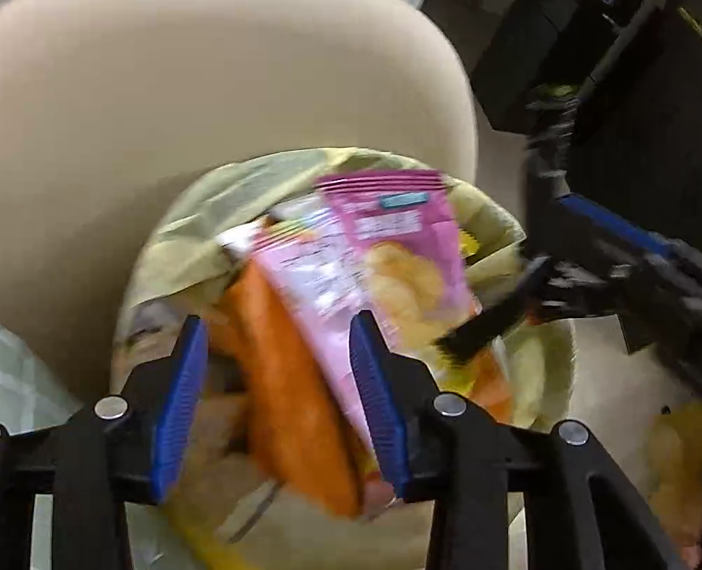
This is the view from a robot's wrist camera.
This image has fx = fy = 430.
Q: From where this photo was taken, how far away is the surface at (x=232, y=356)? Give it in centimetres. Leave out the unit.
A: 16.6
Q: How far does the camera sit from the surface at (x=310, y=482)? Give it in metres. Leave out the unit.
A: 0.134
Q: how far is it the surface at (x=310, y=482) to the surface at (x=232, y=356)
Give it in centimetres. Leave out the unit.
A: 6.1
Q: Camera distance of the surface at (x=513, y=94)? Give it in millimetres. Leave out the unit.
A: 1502
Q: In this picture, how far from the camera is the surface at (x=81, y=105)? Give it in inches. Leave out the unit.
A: 6.0
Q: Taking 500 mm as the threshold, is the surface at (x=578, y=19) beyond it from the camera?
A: Yes.
